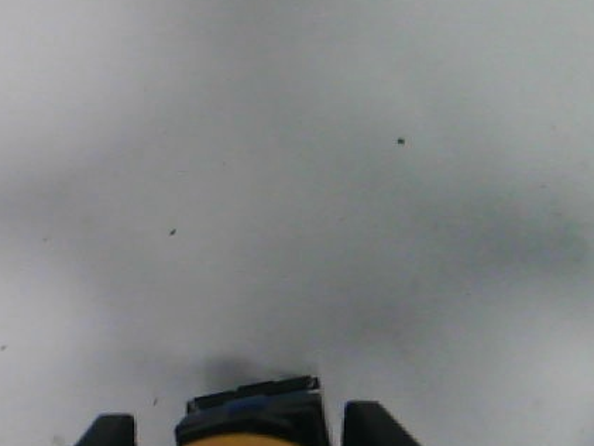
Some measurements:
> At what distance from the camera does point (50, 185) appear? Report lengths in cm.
18.5 centimeters
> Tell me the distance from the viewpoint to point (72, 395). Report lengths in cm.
18.5 centimeters
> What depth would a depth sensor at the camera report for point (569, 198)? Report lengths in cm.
17.3 centimeters
